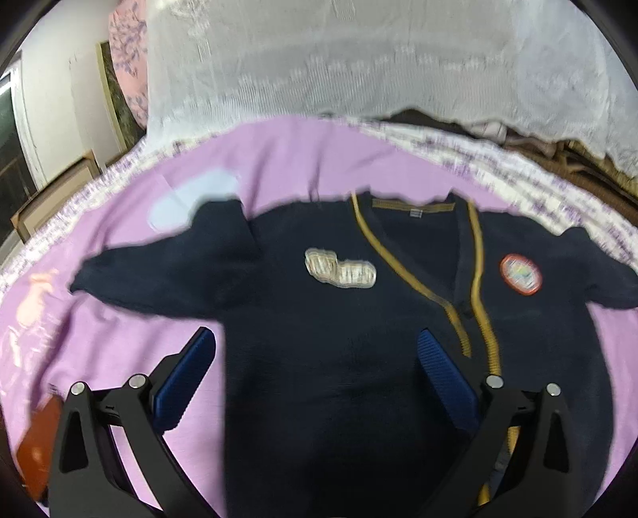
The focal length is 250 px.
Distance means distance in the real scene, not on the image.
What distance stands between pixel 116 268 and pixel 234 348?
223 mm

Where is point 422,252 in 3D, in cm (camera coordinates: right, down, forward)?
(10.7, -0.9, 23.0)

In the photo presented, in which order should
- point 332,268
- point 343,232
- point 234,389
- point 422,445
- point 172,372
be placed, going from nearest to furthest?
point 172,372, point 422,445, point 234,389, point 332,268, point 343,232

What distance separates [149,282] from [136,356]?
3.22 inches

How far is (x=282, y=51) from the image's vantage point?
18.96 inches

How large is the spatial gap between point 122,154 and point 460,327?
5.788 feet

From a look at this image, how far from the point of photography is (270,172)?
366mm

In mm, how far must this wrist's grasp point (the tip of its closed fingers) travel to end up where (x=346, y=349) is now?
40

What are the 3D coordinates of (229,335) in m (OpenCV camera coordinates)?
(-0.062, 0.054, 0.164)

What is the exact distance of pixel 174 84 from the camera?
0.581 metres

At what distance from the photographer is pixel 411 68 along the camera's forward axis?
0.422 m

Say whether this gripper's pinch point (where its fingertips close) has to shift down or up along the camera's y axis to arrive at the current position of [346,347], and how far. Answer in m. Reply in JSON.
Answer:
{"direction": "down", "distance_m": 0.023}

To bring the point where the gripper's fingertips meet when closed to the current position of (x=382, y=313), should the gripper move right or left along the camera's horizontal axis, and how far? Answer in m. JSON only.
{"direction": "right", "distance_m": 0.050}

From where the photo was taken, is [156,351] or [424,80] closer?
[156,351]

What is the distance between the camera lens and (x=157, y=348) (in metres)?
0.158

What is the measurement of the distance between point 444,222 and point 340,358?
0.209m

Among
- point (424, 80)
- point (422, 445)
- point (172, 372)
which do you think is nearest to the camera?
point (172, 372)

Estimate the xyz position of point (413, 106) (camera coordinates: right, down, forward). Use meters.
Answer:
(0.245, -0.389, 0.493)

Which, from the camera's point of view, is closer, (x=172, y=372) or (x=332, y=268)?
(x=172, y=372)

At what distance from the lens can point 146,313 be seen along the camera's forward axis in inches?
7.70

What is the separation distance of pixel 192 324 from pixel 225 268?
5.3cm

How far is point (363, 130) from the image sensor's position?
1.500 ft

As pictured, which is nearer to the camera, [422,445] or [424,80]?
[422,445]

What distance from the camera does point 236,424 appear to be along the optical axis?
12.4 cm

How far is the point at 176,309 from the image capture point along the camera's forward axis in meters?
0.184

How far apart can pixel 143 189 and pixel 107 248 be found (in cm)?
18.1

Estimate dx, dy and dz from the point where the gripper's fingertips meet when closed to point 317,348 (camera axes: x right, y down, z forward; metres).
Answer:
(0.001, 0.023, 0.026)
